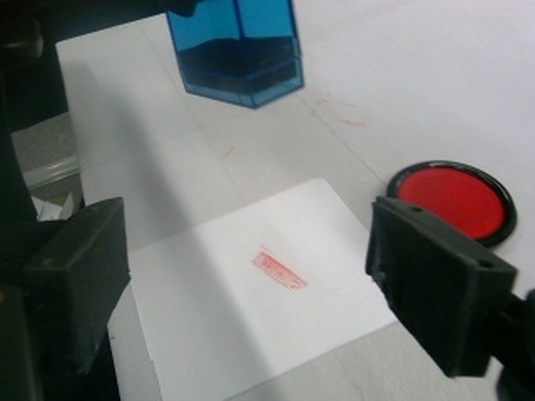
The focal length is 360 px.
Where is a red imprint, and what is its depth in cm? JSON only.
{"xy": [266, 263], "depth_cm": 22.1}
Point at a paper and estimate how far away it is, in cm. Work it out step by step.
Location: (258, 296)
Edge pixels: (224, 215), (287, 370)
Span in the image = √((287 − 224)² + (370 − 215)²) = 167 px
True span ≈ 10.3 cm
Distance = focal length × true span / span in the image = 360 × 10.3 / 167 = 22.2 cm
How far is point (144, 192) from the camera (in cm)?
27.2
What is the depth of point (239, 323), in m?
0.199
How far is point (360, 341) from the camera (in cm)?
18.4
